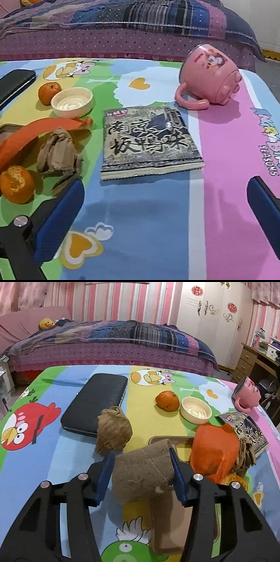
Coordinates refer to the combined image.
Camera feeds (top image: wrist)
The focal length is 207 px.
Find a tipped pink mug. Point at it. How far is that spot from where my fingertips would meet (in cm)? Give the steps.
Where the fingertips would meet: pixel (166, 175), depth ≈ 12.9 cm
Tipped pink mug: pixel (209, 79), depth ≈ 27.3 cm
Ahead = object depth − fingertip depth = 27.3 − 12.9 = 14.4 cm
Right of the fingertips ≈ 6.0 cm
Down from the fingertips ≈ -8.9 cm
Distance = √(ahead² + right² + down²) = √(14.4² + 6.0² + (-8.9)²) = 18.0 cm
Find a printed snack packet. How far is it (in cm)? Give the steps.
Position in the image: (150, 140)
Opposite edges: (103, 145), (190, 135)
Apparent size = √((190 − 103)² + (145 − 135)²) = 88 px
Real size ≈ 9.3 cm
Distance = focal length × real size ÷ apparent size = 207 × 9.3 ÷ 88 = 21.9 cm
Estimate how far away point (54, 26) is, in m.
0.988
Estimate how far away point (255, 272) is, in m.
0.116
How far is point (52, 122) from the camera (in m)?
0.208
